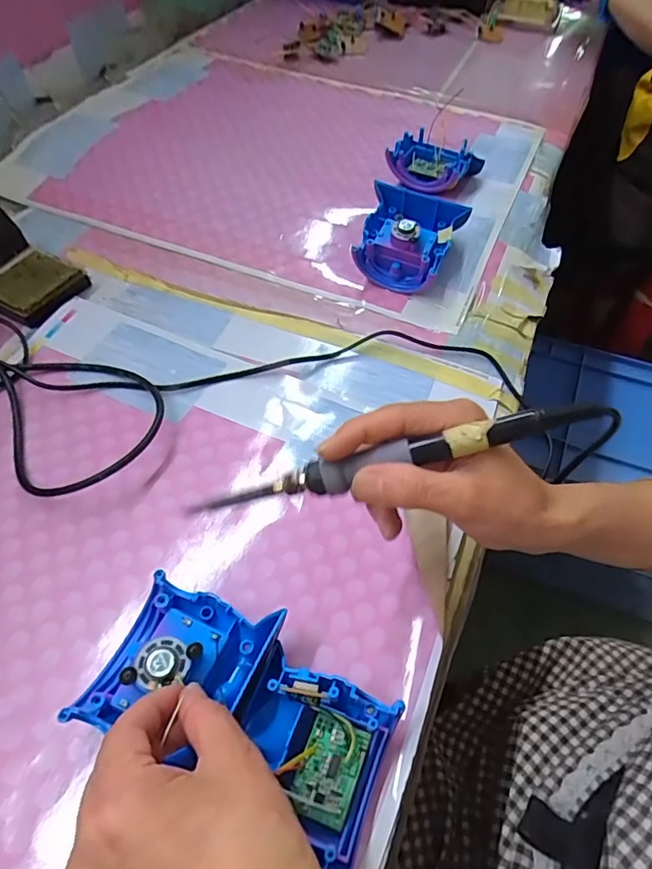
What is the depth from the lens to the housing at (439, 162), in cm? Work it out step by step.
Edge pixels: (386, 148), (477, 174)
Physical span across the line of sight ~ 10.0 cm
Span in the image = sqrt((477 - 386)**2 + (174 - 148)**2) = 95 px
Focal length ~ 520 px
Depth = focal length * physical span / span in the image = 520 * 10.0 / 95 = 54.7 cm
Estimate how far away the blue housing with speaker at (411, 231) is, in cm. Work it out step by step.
Edge pixels: (424, 193), (390, 290)
Physical span across the line of sight ~ 9.8 cm
Span in the image = sqrt((424 - 390)**2 + (290 - 193)**2) = 103 px
Depth = focal length * physical span / span in the image = 520 * 9.8 / 103 = 49.5 cm
